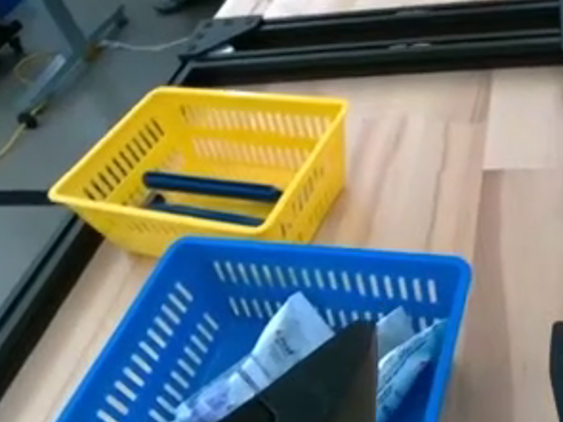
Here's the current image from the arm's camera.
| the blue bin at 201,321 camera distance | 0.33 metres |
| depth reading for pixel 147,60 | 2.77 metres |
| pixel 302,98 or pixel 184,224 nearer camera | pixel 184,224 |
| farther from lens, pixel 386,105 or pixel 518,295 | pixel 386,105 |
